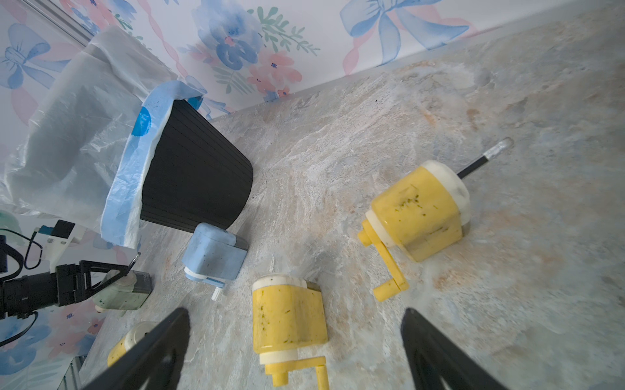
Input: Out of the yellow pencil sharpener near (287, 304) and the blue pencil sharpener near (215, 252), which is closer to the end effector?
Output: The yellow pencil sharpener
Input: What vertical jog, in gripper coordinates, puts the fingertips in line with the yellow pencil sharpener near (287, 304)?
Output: 0.091 m down
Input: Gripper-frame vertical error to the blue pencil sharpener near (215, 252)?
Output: 0.126 m down
